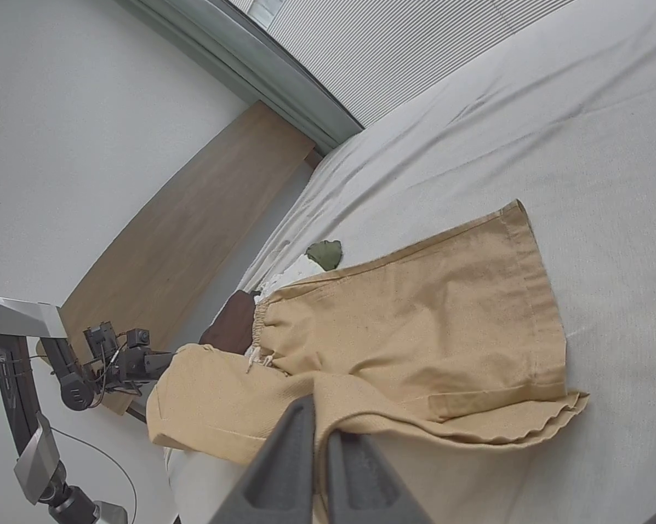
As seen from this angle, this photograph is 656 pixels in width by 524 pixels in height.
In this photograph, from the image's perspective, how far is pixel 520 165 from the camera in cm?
33.1

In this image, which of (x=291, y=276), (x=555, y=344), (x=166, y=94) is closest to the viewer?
(x=555, y=344)

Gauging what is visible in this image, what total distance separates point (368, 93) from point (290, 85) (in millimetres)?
360

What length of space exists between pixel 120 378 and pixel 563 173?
698 mm

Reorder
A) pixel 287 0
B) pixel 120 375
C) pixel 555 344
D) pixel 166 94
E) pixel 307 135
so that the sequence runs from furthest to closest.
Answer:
pixel 307 135
pixel 166 94
pixel 287 0
pixel 120 375
pixel 555 344

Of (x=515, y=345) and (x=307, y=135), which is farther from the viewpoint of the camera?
(x=307, y=135)

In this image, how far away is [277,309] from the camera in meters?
0.513

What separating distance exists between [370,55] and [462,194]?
3.264 feet

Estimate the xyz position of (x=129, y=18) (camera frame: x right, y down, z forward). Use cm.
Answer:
(-106.0, -130.1, 100.5)

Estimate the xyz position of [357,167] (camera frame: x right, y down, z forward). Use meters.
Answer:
(0.094, -0.296, 0.867)

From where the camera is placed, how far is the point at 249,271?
1.027 m

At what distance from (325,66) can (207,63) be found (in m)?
0.625

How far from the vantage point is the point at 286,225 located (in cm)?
108.4

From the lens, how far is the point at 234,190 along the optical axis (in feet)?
3.864

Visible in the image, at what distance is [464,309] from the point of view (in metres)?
0.273

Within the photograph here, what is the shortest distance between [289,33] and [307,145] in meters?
0.564

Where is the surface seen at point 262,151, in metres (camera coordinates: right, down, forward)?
(-0.313, -0.527, 1.279)

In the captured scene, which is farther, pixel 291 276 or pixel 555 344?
pixel 291 276

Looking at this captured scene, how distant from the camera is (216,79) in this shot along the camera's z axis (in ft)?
4.180

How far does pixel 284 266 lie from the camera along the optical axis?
2.596 ft

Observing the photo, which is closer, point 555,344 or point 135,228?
point 555,344

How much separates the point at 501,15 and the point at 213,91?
1.329 metres

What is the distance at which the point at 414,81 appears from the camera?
1038mm
